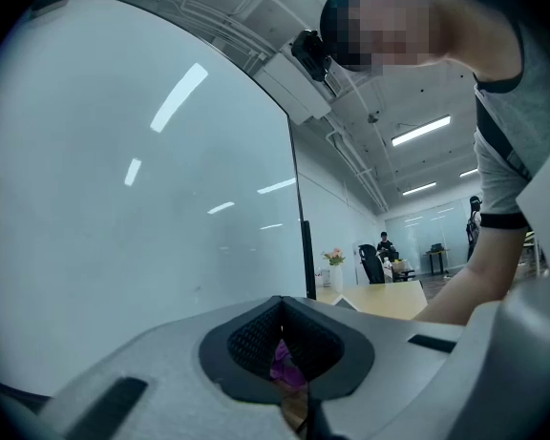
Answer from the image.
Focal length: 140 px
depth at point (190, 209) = 0.207 meters
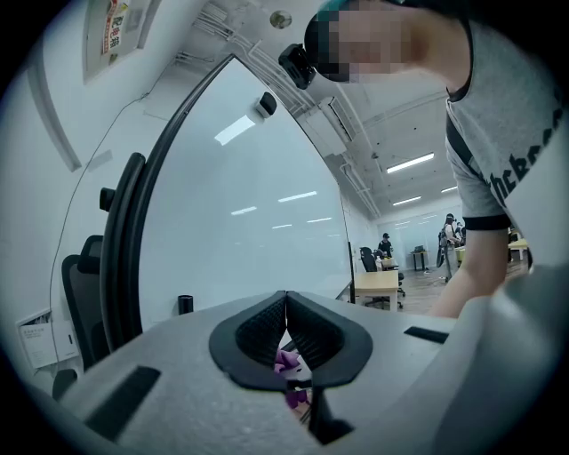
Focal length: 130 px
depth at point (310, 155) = 0.665 meters
